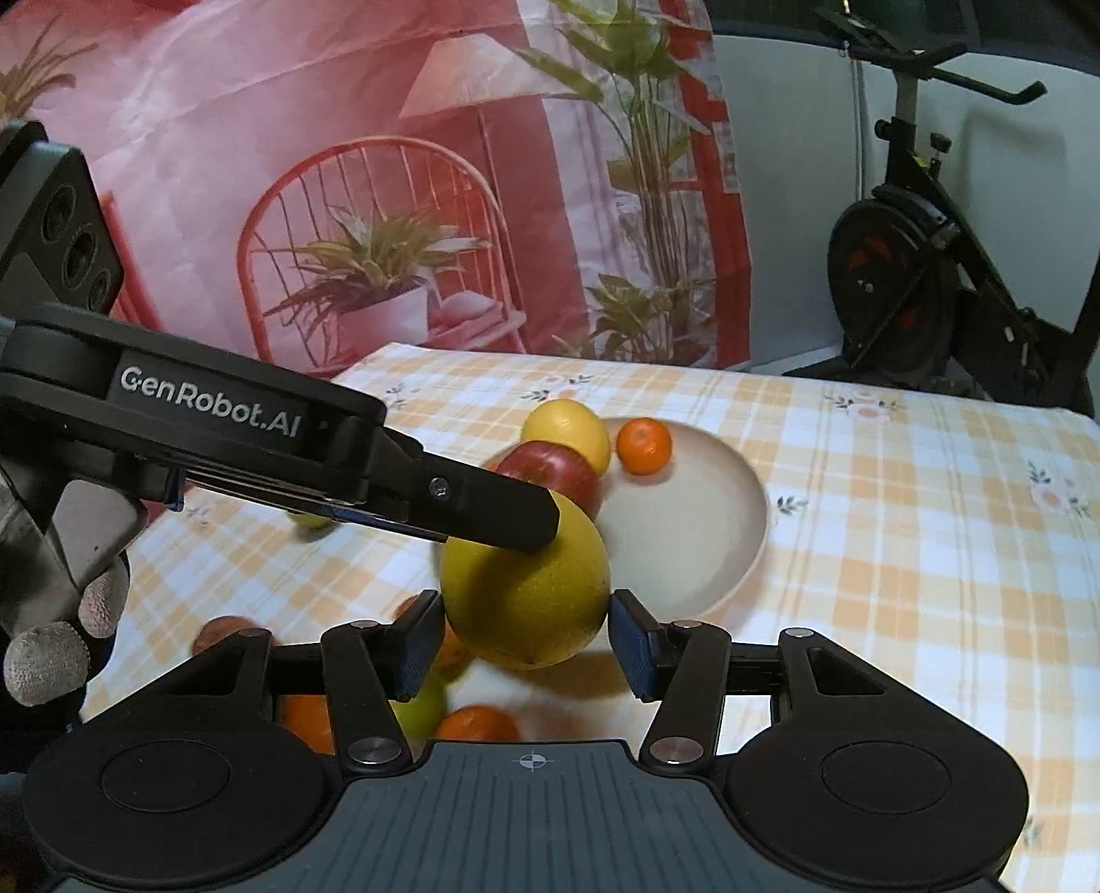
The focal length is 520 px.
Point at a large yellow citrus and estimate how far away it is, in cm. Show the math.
Position in the image: (567, 423)
Edge pixels: (530, 413), (611, 448)
Size in the image = sqrt((611 - 530)**2 + (448 - 413)**2) = 88 px
True size ~ 5.7 cm
Depth = focal length * true size / size in the image = 520 * 5.7 / 88 = 33.7 cm
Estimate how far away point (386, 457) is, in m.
0.099
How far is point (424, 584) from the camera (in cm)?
31.0
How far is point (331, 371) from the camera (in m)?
0.741
